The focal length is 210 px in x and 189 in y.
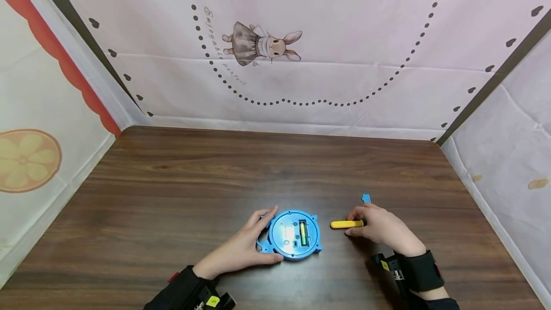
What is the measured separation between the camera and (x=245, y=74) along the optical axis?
51.8cm

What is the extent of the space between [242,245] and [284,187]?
7.73 inches

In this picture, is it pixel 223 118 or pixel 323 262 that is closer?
pixel 323 262

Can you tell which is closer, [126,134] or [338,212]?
[338,212]

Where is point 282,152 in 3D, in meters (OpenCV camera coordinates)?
(-0.010, -0.010, 0.621)

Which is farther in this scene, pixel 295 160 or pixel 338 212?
pixel 295 160

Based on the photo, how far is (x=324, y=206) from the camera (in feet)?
1.656

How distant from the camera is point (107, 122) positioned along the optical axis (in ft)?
1.931

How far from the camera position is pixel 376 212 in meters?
0.410

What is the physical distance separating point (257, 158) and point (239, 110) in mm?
160

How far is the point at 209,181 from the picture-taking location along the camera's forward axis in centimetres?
53.3

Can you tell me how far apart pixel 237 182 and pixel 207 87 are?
0.283m

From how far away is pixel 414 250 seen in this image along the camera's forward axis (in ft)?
1.120

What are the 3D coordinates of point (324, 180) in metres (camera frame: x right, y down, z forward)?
(0.100, 0.075, 0.557)

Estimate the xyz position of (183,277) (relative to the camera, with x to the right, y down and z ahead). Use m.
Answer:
(-0.169, 0.222, 0.343)

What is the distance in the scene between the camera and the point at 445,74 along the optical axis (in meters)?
0.530

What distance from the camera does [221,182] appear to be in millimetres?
533

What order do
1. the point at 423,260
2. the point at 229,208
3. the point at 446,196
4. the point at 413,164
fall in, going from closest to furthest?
the point at 423,260 → the point at 229,208 → the point at 446,196 → the point at 413,164

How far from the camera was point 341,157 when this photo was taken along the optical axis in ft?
2.030

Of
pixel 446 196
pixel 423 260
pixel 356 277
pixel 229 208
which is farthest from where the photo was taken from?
pixel 446 196

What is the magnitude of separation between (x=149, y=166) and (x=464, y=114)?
2.950 ft

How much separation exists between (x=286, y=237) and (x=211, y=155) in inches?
12.88

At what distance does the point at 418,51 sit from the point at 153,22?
0.581m
